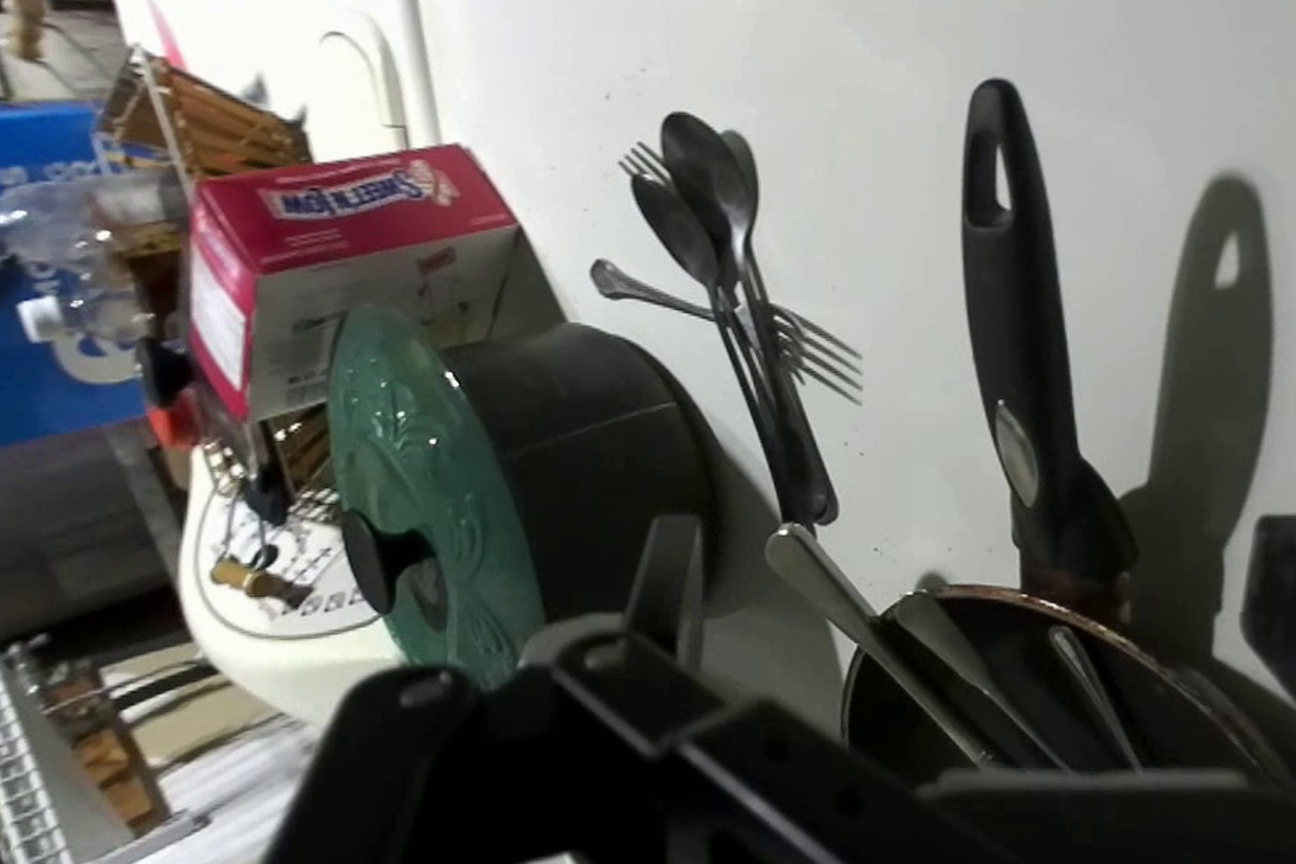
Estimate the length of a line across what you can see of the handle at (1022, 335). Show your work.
Physical size ≈ 14.6 cm
Opposite edges: (967, 116), (1084, 579)
Size in pixels = √((1084 - 967)² + (579 - 116)²) = 478 px
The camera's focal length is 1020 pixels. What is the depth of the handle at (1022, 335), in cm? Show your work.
Depth = focal length × physical size / size in pixels = 1020 × 14.6 / 478 = 31.2 cm
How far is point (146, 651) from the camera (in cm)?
129.7
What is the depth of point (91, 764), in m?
1.09
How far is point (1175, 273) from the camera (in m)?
0.31
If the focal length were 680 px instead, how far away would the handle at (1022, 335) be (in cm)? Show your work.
Depth = focal length × physical size / size in pixels = 680 × 14.6 / 478 = 20.8 cm
